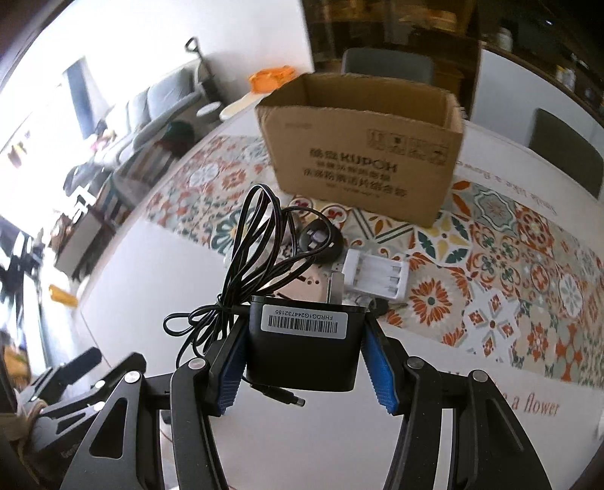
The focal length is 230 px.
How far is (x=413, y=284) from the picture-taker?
0.25m

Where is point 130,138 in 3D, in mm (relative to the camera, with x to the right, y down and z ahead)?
(-2003, -1385, 1832)

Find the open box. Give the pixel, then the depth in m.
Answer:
[362, 151], 0.220 m

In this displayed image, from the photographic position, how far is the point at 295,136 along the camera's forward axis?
239mm

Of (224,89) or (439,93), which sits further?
(224,89)

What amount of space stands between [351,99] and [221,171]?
0.932ft

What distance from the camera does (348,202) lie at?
1.002 ft

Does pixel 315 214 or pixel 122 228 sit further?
pixel 122 228

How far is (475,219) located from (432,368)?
31.2 centimetres

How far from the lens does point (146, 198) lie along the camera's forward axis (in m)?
0.43

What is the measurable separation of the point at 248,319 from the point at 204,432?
2.36 inches

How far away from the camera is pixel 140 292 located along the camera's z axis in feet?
1.01

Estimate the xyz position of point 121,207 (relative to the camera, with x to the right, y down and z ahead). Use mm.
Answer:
(-470, -134, 446)

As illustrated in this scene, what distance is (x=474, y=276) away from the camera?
0.24 metres

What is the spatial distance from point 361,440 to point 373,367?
16.4 centimetres

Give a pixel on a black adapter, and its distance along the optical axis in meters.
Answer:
[304, 346], 0.093 meters

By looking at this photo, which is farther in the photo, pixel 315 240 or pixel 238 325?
pixel 315 240

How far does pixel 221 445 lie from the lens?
184 millimetres

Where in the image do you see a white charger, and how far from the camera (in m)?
(378, 274), 0.253 m

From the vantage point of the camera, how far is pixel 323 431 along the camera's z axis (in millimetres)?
185
